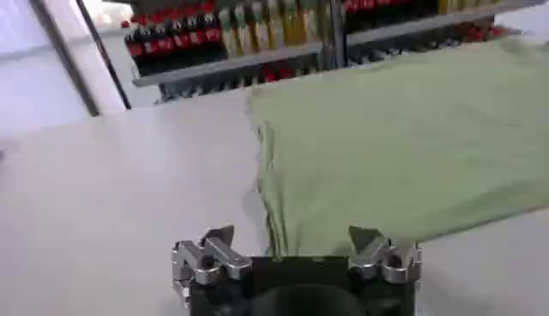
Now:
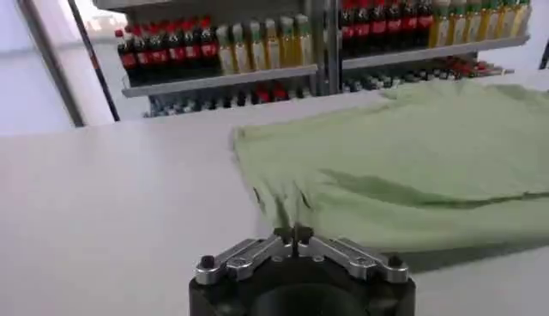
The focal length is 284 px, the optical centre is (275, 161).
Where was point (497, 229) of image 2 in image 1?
[473, 187]
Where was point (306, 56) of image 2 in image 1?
[311, 33]
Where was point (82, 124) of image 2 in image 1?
[99, 116]
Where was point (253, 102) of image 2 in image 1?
[260, 81]
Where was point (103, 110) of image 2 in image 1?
[117, 101]
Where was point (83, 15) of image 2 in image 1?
[90, 9]
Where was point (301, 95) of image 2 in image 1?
[307, 72]
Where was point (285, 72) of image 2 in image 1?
[290, 51]
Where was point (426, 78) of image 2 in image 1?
[437, 47]
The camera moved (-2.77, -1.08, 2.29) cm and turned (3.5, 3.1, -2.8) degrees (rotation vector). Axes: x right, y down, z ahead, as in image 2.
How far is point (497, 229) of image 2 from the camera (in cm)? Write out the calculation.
Same point in image 1: (473, 187)
Lens distortion: small
Without the rotation = (473, 187) rotated by (-3.5, -3.1, 2.8) degrees = (451, 212)
Parallax in x = 451 - 497 = -46 px
Pixels from centre = 451 - 275 = 176 px
Depth = (focal length * move right - pixels from centre * move ahead) / parallax = (284 * (-2.77) - 176 * 2.29) / (-46) = (-786.68 - 403.04) / (-46) = -1189.72 / (-46) = 25.9 cm
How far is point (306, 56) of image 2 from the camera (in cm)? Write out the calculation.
Same point in image 1: (311, 33)
Lens distortion: small
Without the rotation = (311, 33) rotated by (-3.5, -3.1, 2.8) degrees = (300, 55)
Parallax in x = 300 - 306 = -6 px, too small to triangulate
Depth ~ 128.5 cm
